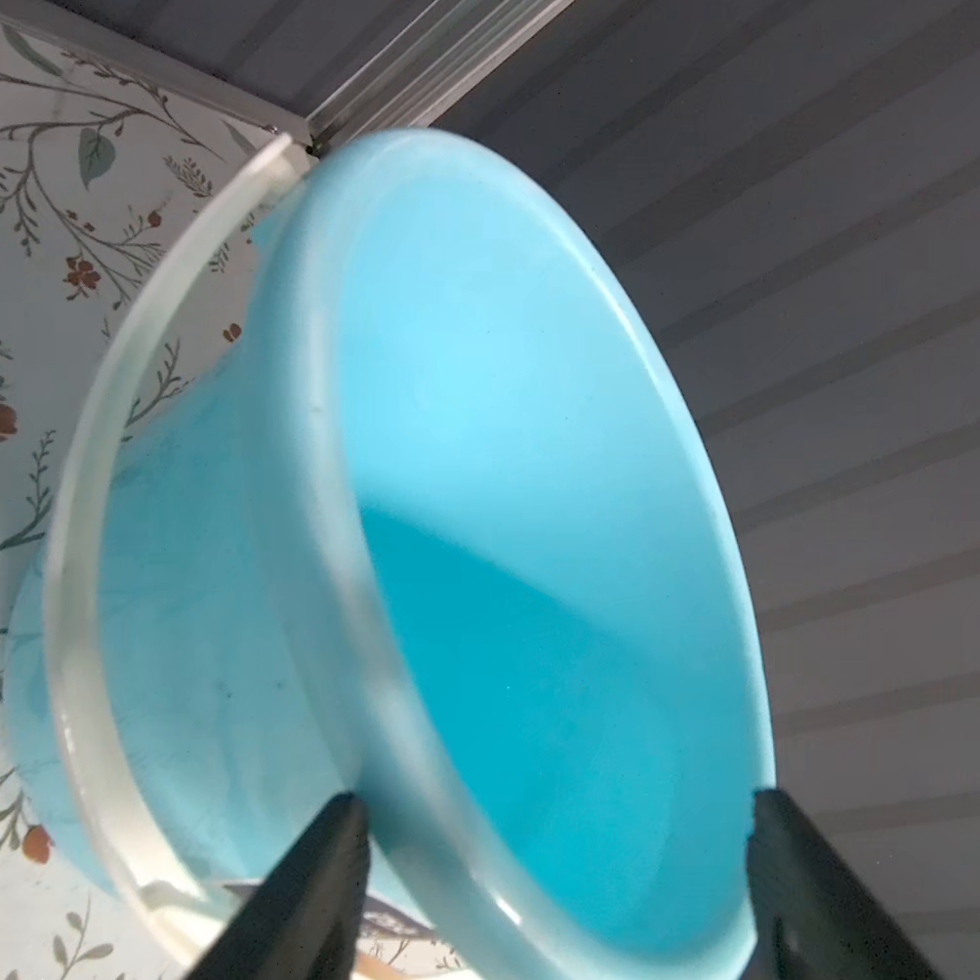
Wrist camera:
Tell me the gap between the fingertips and the blue bucket located at (x=529, y=472).
=> Approx. 14.0 centimeters.
